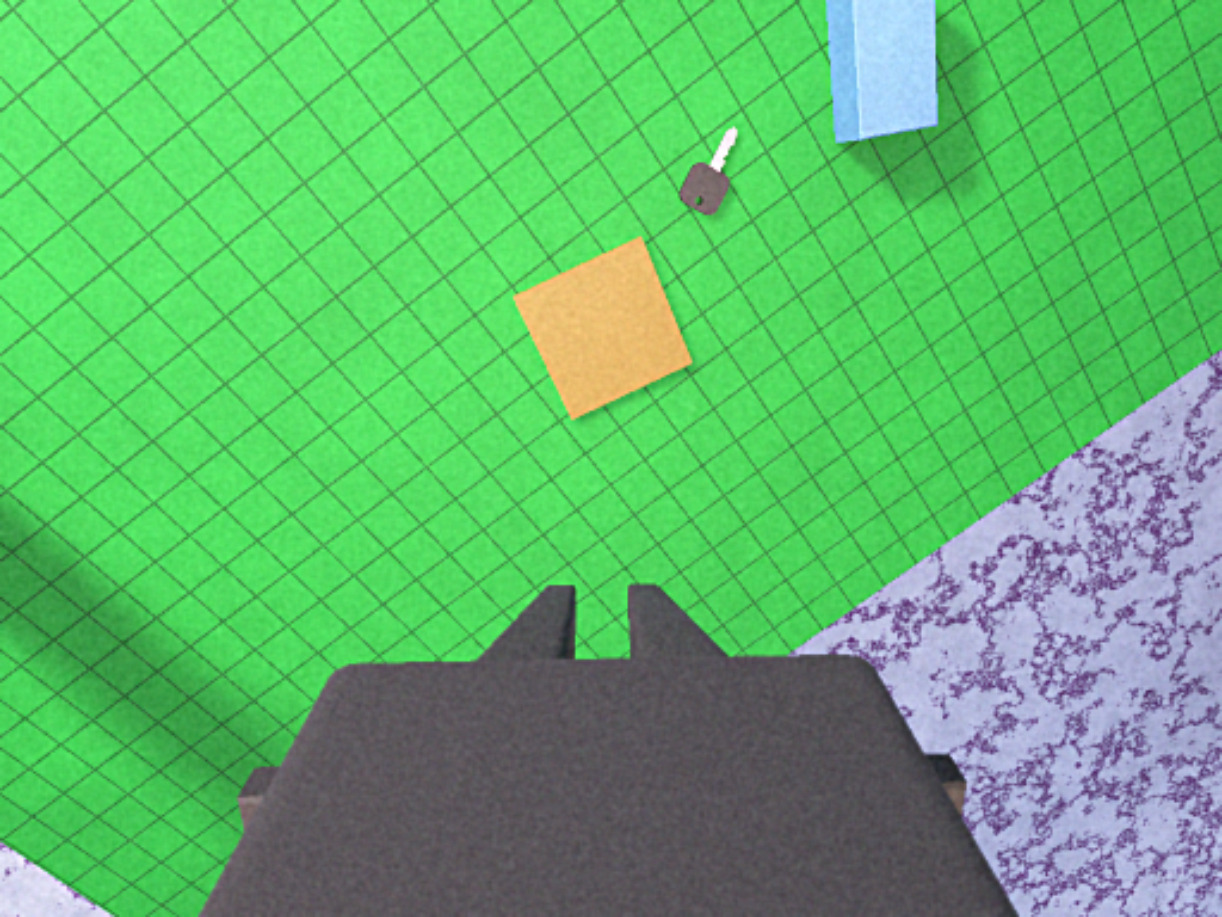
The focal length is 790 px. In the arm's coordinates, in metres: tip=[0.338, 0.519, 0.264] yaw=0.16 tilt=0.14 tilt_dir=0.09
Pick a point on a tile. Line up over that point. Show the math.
Tile: at (605, 328)
Where the gripper would land: (522, 324)
Error right in the picture: about 0.044 m
Error up in the picture: about -0.003 m
Picture right, in the arm's axes = (cos(yaw), sin(yaw)) = (cos(0.16), sin(0.16)) = (0.987, 0.159)
Picture up, in the arm's axes = (-sin(yaw), cos(yaw)) = (-0.159, 0.987)
Move = error right * picture right + error up * picture up = 0.044 * (0.987, 0.159) + (-0.003) * (-0.159, 0.987) = (0.044, 0.004) m
Target = tip + move = (0.338, 0.519) + (0.044, 0.004) = (0.382, 0.523) m
Length of the move = sqrt(0.044^2 + 0.004^2) = 0.044 m
Lined up already (within 0.02 m)? 0.044 >= 0.02, so no
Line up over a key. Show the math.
Key: at (707, 180)
Where the gripper would land: (522, 324)
Error right in the picture: about 0.100 m
Error up in the picture: about 0.073 m
Picture right, in the arm's axes = (cos(yaw), sin(yaw)) = (cos(0.16), sin(0.16)) = (0.987, 0.159)
Picture up, in the arm's axes = (-sin(yaw), cos(yaw)) = (-0.159, 0.987)
Move = error right * picture right + error up * picture up = 0.100 * (0.987, 0.159) + 0.073 * (-0.159, 0.987) = (0.087, 0.088) m
Target = tip + move = (0.338, 0.519) + (0.087, 0.088) = (0.425, 0.607) m
Length of the move = sqrt(0.087^2 + 0.088^2) = 0.124 m
Lined up already (within 0.02 m)? 0.124 >= 0.02, so no
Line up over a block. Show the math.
Block: at (881, 68)
Where the gripper would land: (522, 324)
Error right in the picture: about 0.178 m
Error up in the picture: about 0.123 m
Picture right, in the arm's axes = (cos(yaw), sin(yaw)) = (cos(0.16), sin(0.16)) = (0.987, 0.159)
Picture up, in the arm's axes = (-sin(yaw), cos(yaw)) = (-0.159, 0.987)
Move = error right * picture right + error up * picture up = 0.178 * (0.987, 0.159) + 0.123 * (-0.159, 0.987) = (0.156, 0.150) m
Target = tip + move = (0.338, 0.519) + (0.156, 0.150) = (0.494, 0.669) m
Length of the move = sqrt(0.156^2 + 0.150^2) = 0.216 m
Lined up already (within 0.02 m)? 0.216 >= 0.02, so no
